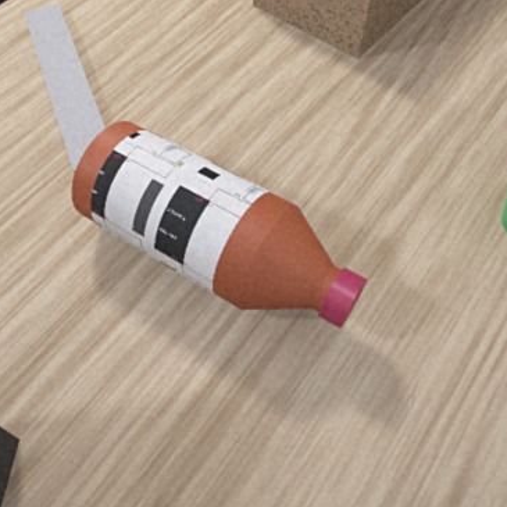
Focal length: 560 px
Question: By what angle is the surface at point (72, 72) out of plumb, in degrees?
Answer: 90

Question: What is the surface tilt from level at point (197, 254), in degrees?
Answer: 58

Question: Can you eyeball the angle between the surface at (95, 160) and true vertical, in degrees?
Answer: 65

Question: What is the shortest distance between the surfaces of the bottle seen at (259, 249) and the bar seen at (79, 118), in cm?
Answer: 2

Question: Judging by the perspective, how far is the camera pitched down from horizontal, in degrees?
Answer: 60

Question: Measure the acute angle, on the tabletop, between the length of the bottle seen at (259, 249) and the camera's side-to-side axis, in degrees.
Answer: 32

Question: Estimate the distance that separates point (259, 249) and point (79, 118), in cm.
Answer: 20

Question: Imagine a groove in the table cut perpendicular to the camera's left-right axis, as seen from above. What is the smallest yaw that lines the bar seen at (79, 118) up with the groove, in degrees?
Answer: 24

